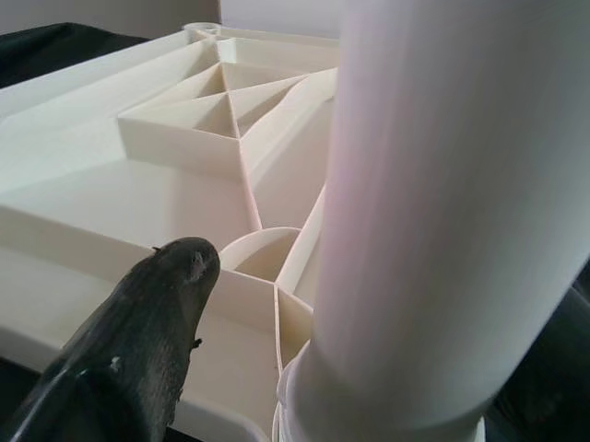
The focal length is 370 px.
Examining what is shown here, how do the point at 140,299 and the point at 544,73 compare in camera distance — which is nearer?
the point at 544,73

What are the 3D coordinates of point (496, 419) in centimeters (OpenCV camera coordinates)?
(3.3, 3.4, 6.2)

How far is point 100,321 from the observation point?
0.200 ft

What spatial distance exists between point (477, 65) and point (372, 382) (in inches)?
1.90

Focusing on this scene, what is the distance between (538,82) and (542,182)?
0.040ft

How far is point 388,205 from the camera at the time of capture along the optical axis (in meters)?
0.06

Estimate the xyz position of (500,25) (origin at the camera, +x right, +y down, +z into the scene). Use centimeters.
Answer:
(2.4, -2.2, 4.4)

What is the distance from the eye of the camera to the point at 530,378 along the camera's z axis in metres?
0.06

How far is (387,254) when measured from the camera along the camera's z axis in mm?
60

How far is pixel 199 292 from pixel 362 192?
0.140ft

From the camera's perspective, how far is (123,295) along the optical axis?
66 mm

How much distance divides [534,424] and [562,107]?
48mm

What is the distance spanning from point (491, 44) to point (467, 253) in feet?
0.09

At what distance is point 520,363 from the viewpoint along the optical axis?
6.0 centimetres

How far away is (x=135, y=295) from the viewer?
6.6cm

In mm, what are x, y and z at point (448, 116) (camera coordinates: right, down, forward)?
(20, -13, 49)

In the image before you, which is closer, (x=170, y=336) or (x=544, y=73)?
(x=544, y=73)

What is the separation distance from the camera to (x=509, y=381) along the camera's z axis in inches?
2.39

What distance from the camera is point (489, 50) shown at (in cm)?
4.5

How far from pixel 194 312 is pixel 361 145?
1.87 inches
